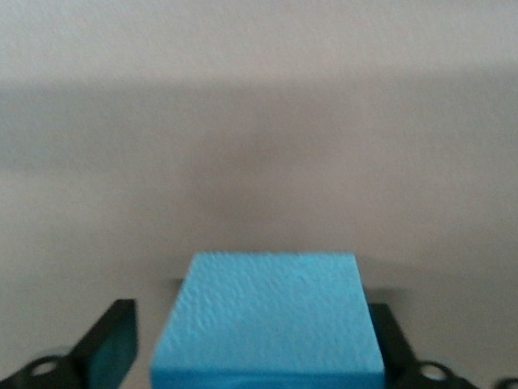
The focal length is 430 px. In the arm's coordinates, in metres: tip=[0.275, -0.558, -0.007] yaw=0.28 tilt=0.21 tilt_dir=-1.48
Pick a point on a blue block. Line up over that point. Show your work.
Blue block: at (269, 343)
Going straight down, the gripper lands at: (252, 322)
Gap right in the image ≈ 0.010 m
Gap up in the image ≈ 0.027 m (as if seen from straight overhead; perspective puts the point's pixel below the landing spot)
Image right, in the arm's axes = (cos(yaw), sin(yaw)) = (cos(0.28), sin(0.28)) = (0.961, 0.276)
Image up, in the arm's axes = (-sin(yaw), cos(yaw)) = (-0.276, 0.961)
Move = gap right × image right + gap up × image up = 0.010 × (0.961, 0.276) + 0.027 × (-0.276, 0.961) = (0.002, 0.029) m
Goal = tip + move = (0.275, -0.558) + (0.002, 0.029) = (0.277, -0.529) m
Length of the move = √(0.002² + 0.029²) = 0.029 m
Lined up already (within 0.02 m)? 0.029 ≥ 0.02, so no
